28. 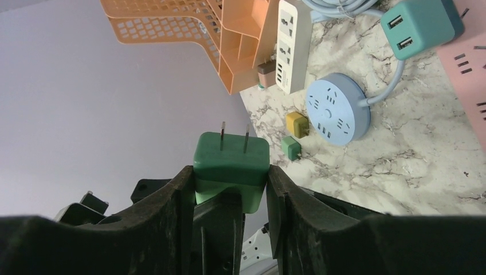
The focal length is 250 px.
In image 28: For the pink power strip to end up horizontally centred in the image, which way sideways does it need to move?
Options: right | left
left

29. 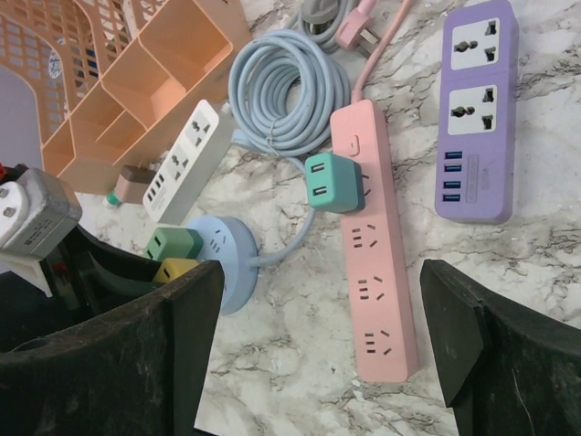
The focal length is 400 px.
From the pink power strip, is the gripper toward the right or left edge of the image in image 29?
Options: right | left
left

